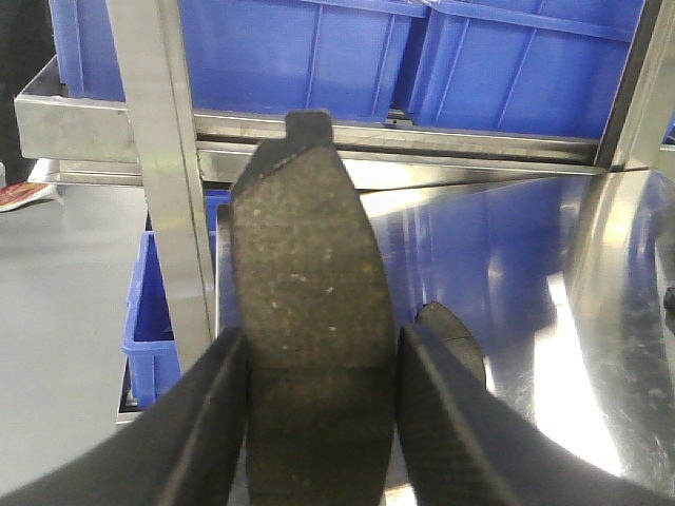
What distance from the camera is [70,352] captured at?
151.1 centimetres

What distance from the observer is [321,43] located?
0.689 m

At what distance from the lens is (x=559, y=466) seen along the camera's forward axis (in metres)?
0.068

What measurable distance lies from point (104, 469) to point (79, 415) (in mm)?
1457

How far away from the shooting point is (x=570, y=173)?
731 millimetres

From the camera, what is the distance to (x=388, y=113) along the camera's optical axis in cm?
77.9

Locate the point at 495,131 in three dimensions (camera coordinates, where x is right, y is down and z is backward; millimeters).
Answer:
(250, -146, -766)

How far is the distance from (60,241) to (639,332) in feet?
6.677

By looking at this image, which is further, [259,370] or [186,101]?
[186,101]

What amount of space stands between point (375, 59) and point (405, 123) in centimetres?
10.2

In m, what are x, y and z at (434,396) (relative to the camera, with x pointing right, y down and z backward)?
(0.019, 0.028, -0.089)

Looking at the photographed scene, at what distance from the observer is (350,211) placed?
0.109 metres

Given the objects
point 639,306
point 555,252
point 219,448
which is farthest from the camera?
point 555,252

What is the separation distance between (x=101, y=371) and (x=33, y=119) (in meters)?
1.054

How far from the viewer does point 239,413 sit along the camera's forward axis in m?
0.103

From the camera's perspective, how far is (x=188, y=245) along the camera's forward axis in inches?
25.30

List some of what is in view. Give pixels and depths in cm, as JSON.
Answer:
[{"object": "steel post", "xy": [170, 179], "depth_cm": 59.4}]

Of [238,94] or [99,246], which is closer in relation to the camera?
[238,94]
